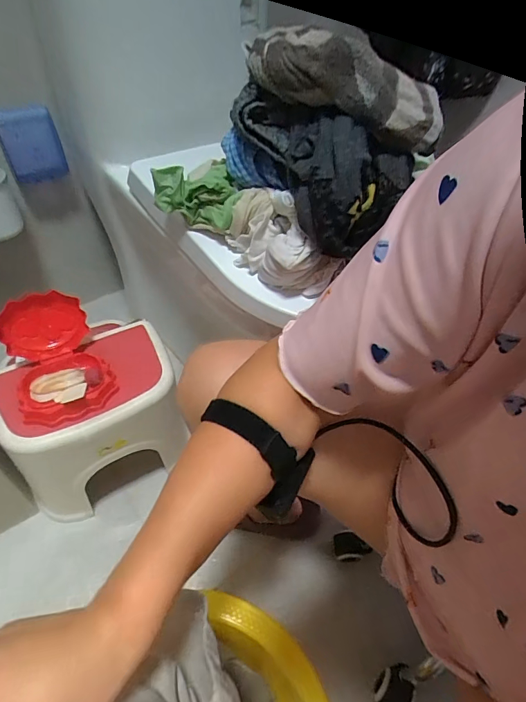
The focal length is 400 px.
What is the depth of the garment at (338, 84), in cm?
40.8
